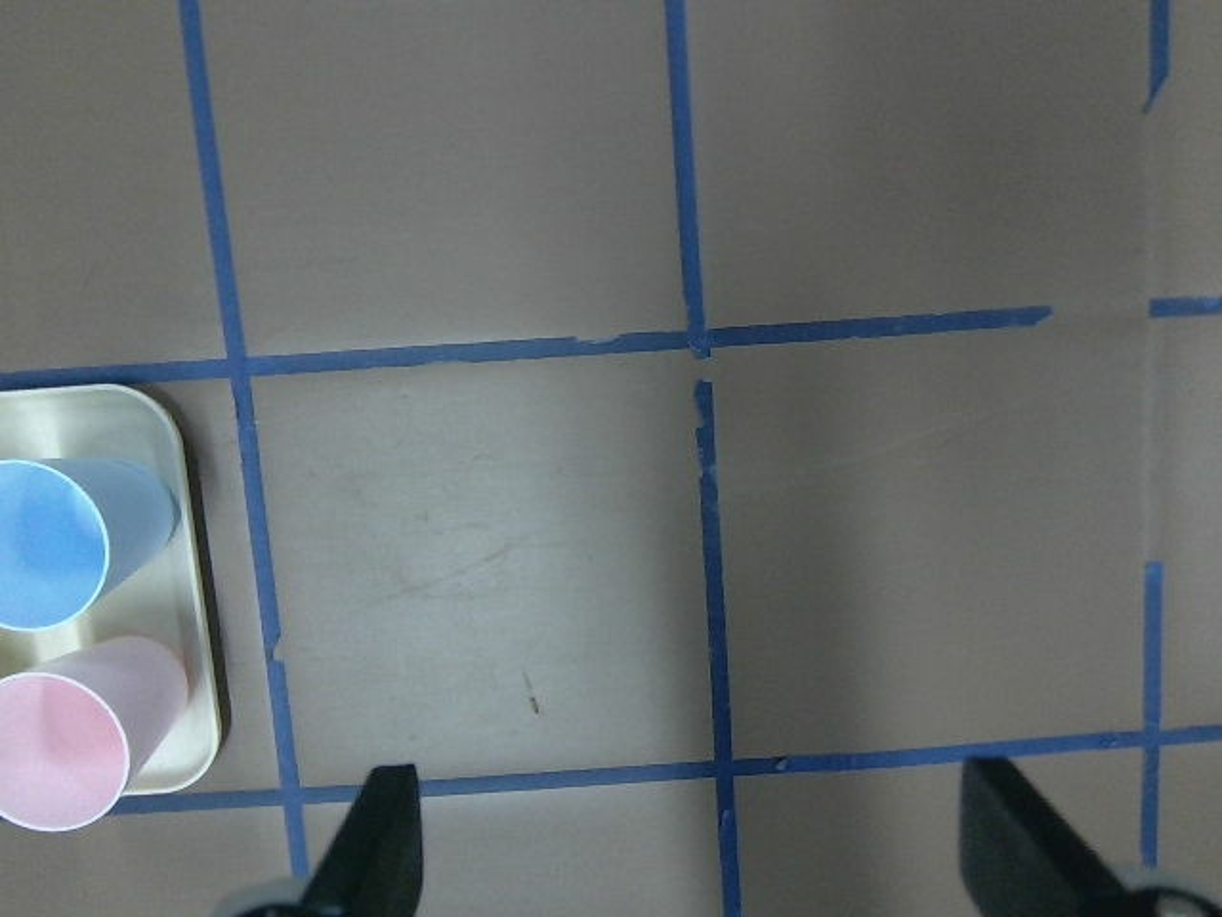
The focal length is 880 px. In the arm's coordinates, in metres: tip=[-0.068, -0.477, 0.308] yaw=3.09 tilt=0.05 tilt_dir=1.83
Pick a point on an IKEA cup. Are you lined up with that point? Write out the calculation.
IKEA cup: pixel (83, 520)
Spot straight below the gripper: (630, 479)
Gap right in the image: about -0.264 m
Gap up in the image: about -0.008 m
Image right, in the arm's axes = (cos(yaw), sin(yaw)) = (cos(3.09), sin(3.09)) = (-0.999, 0.052)
Image up, in the arm's axes = (-sin(yaw), cos(yaw)) = (-0.052, -0.999)
Move = gap right * image right + gap up * image up = -0.264 * (-0.999, 0.052) + (-0.008) * (-0.052, -0.999) = (0.264, -0.006) m
Goal = tip + move = (-0.068, -0.477) + (0.264, -0.006) = (0.196, -0.483) m
Length of the move = sqrt(0.264^2 + (-0.006)^2) = 0.264 m
Lined up (within 0.02 m)? 0.264 >= 0.02, so no
